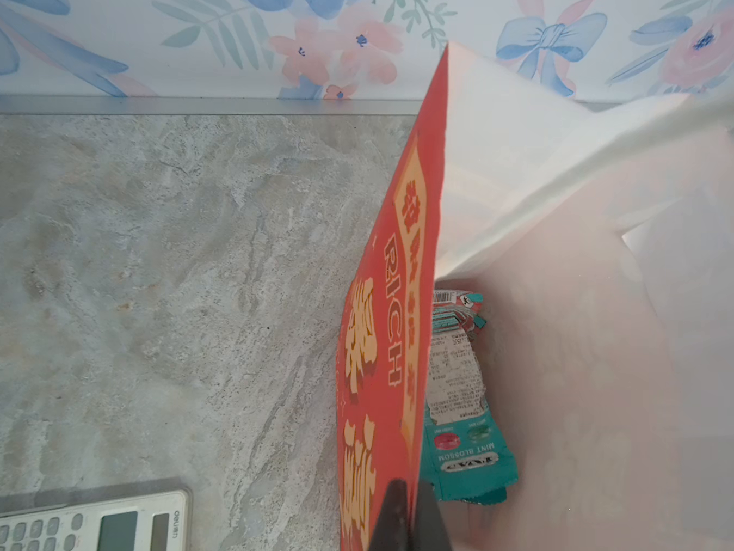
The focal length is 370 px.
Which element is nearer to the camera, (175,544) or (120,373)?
(175,544)

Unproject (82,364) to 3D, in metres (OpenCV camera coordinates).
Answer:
(-0.229, 0.069, 0.330)

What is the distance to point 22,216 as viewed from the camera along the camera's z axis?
372 mm

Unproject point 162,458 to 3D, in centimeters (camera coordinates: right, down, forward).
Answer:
(-15.9, 13.6, 30.9)

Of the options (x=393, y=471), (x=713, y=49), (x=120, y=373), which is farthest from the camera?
(x=713, y=49)

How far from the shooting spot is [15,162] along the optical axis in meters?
0.39

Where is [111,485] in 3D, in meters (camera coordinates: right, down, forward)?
(-0.191, 0.150, 0.301)

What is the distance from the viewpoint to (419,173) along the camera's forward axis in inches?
3.96

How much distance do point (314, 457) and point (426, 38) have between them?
43.2 cm

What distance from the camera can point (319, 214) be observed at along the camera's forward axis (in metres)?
0.40

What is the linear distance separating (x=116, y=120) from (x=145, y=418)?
28.5 centimetres

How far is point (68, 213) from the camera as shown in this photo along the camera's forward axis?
376 millimetres

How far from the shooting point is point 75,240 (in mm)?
368

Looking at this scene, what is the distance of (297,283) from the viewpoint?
372mm

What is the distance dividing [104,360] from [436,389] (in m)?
0.28

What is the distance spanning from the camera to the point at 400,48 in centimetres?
43.4

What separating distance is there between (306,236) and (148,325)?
15.6 centimetres

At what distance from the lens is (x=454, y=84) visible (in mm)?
115

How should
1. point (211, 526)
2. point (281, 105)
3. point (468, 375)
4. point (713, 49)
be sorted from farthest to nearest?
point (713, 49) → point (281, 105) → point (211, 526) → point (468, 375)

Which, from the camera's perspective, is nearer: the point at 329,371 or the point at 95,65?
the point at 329,371

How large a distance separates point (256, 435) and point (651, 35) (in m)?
0.65

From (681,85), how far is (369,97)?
0.51 meters
